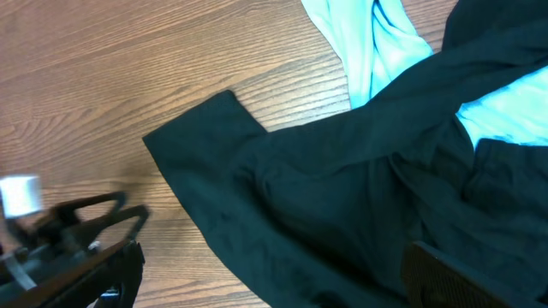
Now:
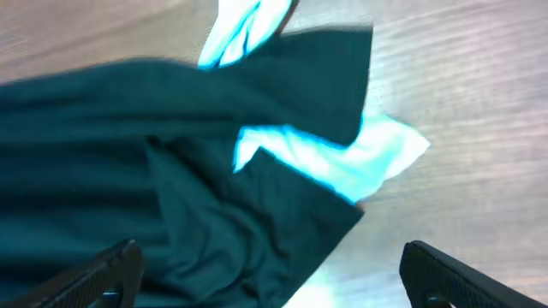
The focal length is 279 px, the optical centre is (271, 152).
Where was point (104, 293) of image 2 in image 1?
on the gripper
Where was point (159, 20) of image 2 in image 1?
[211, 17]
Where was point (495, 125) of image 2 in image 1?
out of view
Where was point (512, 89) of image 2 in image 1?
out of view
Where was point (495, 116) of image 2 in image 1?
out of view
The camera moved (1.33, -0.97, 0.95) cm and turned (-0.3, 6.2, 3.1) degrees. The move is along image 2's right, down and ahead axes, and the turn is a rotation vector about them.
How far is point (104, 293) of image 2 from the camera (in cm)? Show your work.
Same point in image 1: it moves with the camera, so can't triangulate
Estimated depth ≈ 7.5 cm
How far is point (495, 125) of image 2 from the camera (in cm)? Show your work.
Same point in image 1: out of view, so can't triangulate
Estimated depth ≈ 29.9 cm
